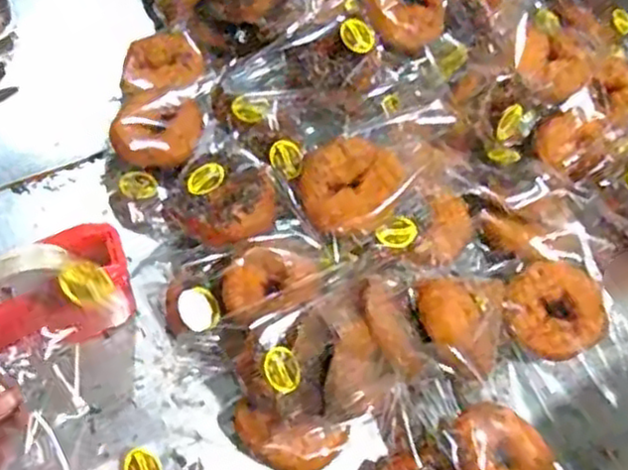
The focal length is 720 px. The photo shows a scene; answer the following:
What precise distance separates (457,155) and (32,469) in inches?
20.22

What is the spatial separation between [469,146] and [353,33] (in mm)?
171

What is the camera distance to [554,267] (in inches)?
29.40

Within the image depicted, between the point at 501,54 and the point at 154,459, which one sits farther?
the point at 501,54

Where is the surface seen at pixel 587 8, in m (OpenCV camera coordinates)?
(0.354, -0.299, 0.985)

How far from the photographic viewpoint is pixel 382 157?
0.708 meters

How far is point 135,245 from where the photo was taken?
716mm

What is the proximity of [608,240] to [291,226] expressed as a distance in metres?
0.347

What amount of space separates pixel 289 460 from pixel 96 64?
528 millimetres

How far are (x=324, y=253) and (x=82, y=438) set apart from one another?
0.275m

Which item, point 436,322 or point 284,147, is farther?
point 284,147

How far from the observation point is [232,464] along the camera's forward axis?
655 millimetres

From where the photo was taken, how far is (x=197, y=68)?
0.796 metres

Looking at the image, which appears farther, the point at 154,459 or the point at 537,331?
the point at 537,331

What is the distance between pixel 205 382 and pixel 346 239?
18.8cm

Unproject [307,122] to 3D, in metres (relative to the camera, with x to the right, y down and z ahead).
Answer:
(-0.009, -0.121, 0.769)

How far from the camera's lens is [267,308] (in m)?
0.630

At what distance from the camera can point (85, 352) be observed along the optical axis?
66.3 cm

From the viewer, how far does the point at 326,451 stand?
0.656 metres

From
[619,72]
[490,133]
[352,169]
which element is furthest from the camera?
[619,72]

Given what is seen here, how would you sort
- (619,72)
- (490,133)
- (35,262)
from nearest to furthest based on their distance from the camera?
(35,262), (490,133), (619,72)

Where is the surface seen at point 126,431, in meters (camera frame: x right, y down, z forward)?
(-0.170, 0.176, 0.642)

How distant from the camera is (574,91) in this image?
2.808 feet
